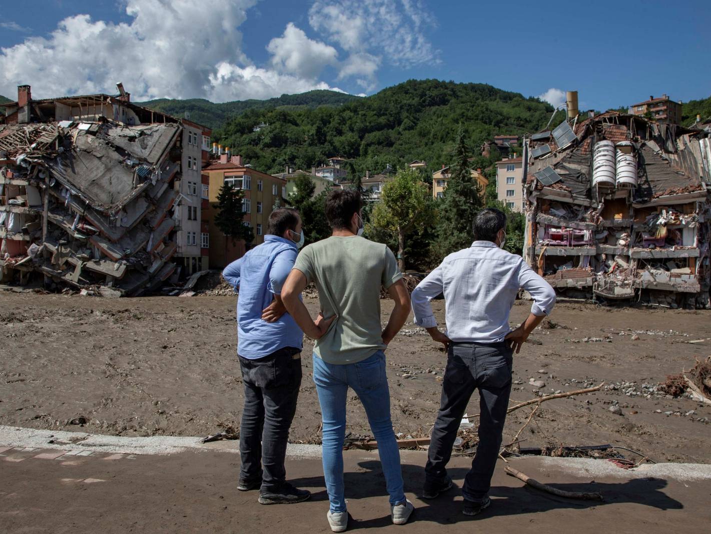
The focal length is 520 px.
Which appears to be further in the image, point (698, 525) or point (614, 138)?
point (614, 138)

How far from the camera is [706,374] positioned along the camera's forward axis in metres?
8.49

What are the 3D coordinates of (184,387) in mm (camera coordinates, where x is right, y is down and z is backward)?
(-2755, 1952, -8471)

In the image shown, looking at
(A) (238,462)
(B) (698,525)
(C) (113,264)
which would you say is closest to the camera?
(B) (698,525)

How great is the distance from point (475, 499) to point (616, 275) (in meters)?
23.0

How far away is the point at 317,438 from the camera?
6.10 meters

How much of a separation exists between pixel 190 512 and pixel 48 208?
30.4m

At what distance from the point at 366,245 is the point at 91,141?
30808 mm

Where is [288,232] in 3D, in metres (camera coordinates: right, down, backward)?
(-0.55, -0.29, -4.33)

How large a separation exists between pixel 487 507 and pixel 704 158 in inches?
994

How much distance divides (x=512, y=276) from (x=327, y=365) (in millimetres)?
1488

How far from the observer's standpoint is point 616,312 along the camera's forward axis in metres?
22.1

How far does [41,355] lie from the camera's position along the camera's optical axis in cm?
1043

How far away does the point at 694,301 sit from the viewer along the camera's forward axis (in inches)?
912

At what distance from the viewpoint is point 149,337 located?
13526 millimetres

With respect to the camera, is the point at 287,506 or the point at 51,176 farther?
the point at 51,176

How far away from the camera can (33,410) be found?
6.89 meters

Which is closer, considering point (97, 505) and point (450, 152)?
point (97, 505)

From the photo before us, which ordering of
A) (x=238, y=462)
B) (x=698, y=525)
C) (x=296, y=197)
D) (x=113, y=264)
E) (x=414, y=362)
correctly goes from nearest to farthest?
(x=698, y=525), (x=238, y=462), (x=414, y=362), (x=113, y=264), (x=296, y=197)

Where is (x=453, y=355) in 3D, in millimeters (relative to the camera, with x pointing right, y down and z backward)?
(722, 653, -3859)

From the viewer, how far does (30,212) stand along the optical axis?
28932 mm

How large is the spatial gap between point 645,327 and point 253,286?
17872 mm

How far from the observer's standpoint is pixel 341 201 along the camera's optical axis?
12.0 ft
